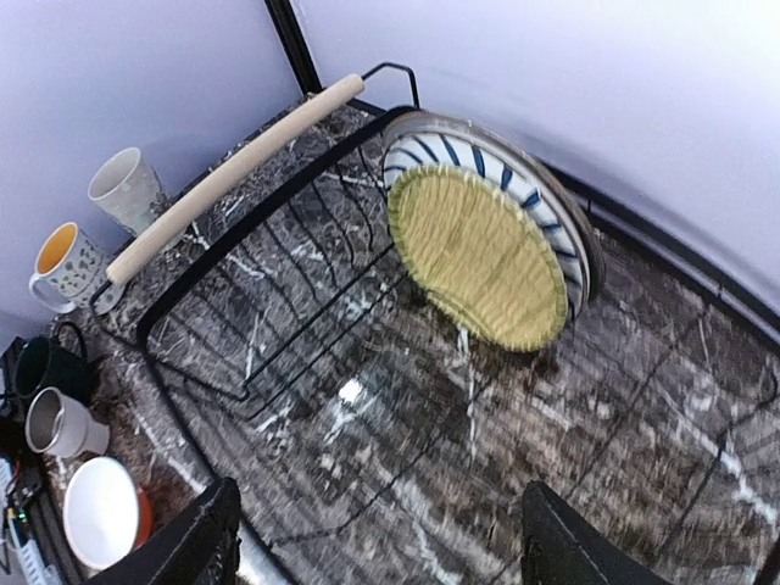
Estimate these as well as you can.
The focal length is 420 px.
Which side edge of the image, left or right, would the bowl at column 106, row 511 reach first if pushed sideways along the shortest route out? Return JSON.
=> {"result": "left"}
Quick one, camera's view: which side of the wooden handle is closer to the gripper, right or left? Return JSON.
=> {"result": "right"}
